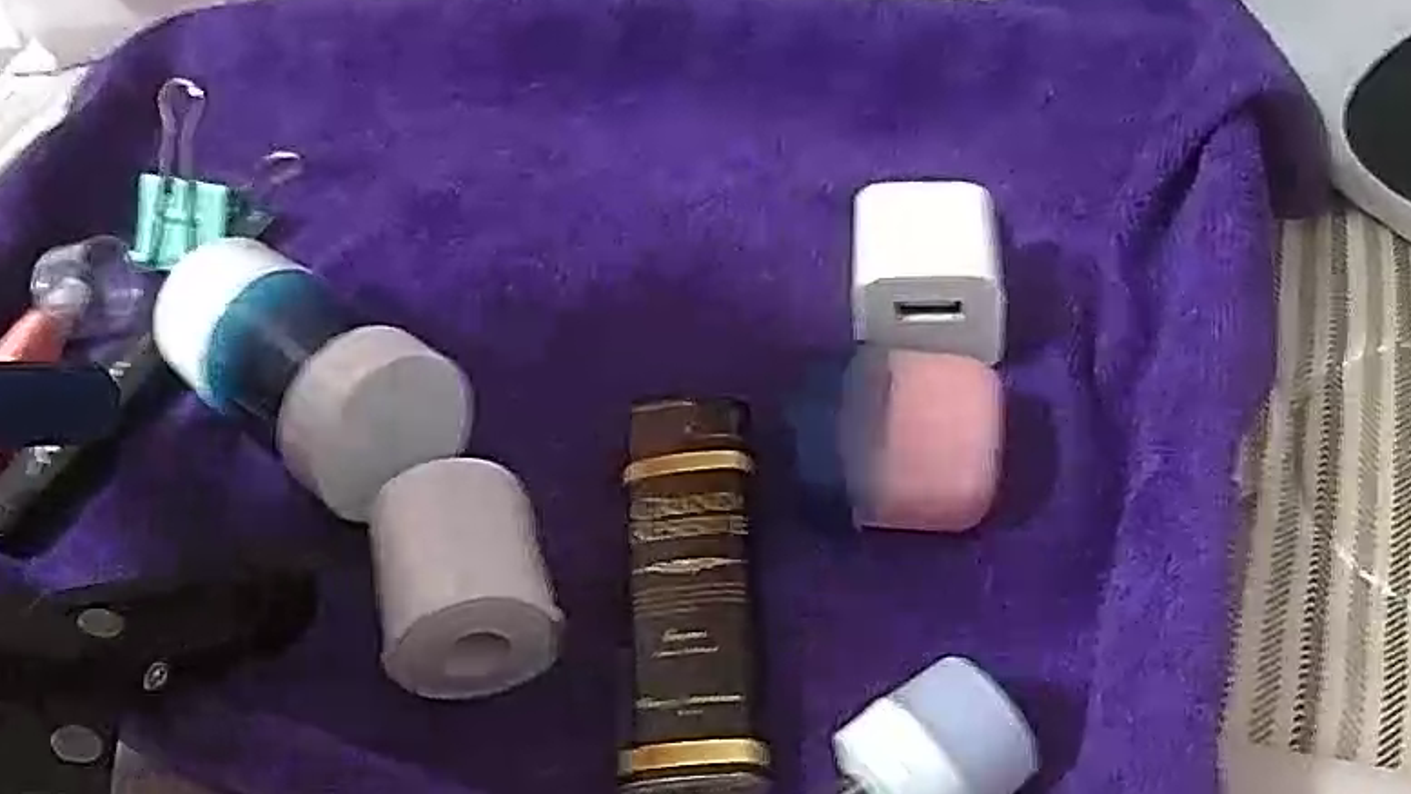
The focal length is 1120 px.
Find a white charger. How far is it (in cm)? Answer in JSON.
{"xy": [925, 246], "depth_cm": 20.1}
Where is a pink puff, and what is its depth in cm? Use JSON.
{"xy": [925, 418], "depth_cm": 18.7}
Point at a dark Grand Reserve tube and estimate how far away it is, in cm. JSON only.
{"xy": [692, 754], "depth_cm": 16.9}
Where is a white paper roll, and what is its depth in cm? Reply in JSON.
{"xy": [471, 615], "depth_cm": 17.0}
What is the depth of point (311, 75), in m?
0.296
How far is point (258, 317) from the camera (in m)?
0.202
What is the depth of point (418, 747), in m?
0.186
